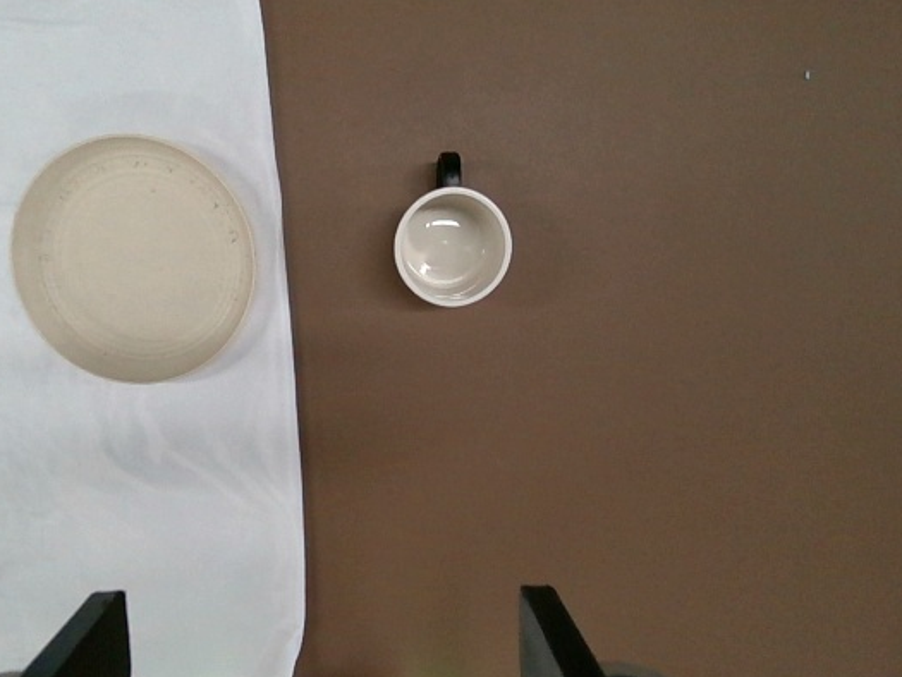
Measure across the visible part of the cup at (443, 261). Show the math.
Real size ≈ 11.0 cm
Endpoints: (422, 298), (484, 195)
Size in pixels = √((484 - 422)² + (298 - 195)²) = 120 px
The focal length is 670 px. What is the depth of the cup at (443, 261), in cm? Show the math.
Distance from the camera = focal length × real size / size in pixels = 670 × 11.0 / 120 = 61.4 cm
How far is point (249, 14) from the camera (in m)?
0.583
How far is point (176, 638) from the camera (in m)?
0.699
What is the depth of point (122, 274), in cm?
62.5
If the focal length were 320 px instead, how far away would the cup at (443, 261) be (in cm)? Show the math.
Distance from the camera = focal length × real size / size in pixels = 320 × 11.0 / 120 = 29.3 cm
